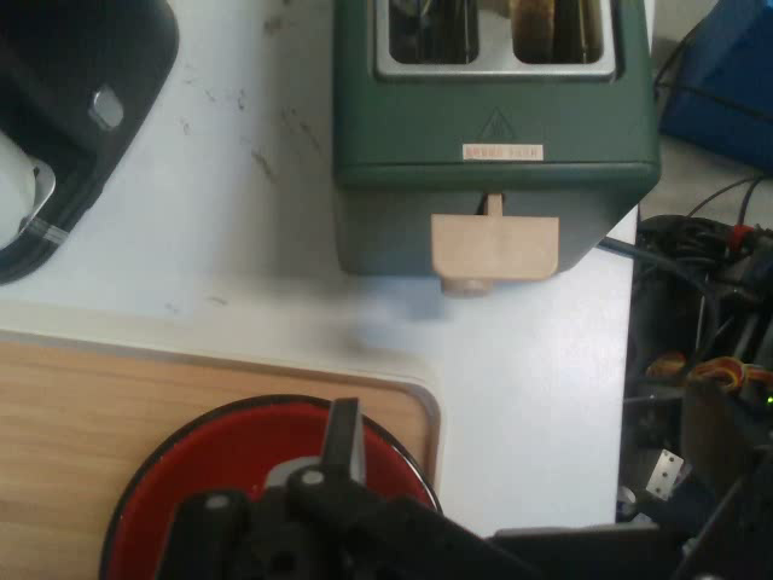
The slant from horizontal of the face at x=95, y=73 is 82 deg.
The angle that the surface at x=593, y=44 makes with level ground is 83 deg.
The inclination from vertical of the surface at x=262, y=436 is 52 deg.
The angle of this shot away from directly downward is 12 deg.
